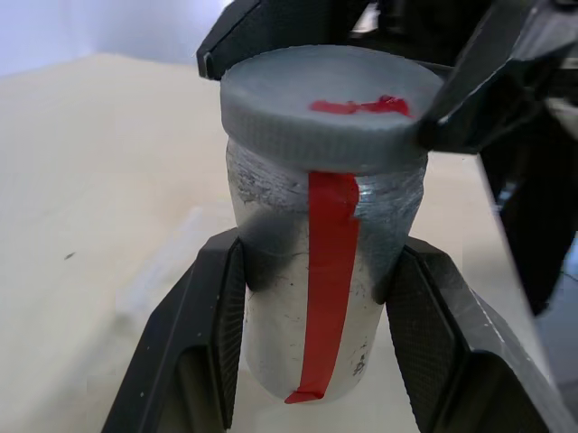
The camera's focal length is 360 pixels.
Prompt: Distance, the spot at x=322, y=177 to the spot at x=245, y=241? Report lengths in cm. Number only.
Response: 2.8

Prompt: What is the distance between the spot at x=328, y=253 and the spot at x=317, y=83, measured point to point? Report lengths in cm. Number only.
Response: 3.4

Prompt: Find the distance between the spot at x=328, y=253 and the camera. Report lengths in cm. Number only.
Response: 7.1

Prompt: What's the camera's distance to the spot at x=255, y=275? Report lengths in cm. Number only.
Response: 8.5

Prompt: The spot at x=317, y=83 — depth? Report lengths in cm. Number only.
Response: 7.0

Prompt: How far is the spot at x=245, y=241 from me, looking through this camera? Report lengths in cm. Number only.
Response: 8.2

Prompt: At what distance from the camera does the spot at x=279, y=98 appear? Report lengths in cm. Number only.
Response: 6.4

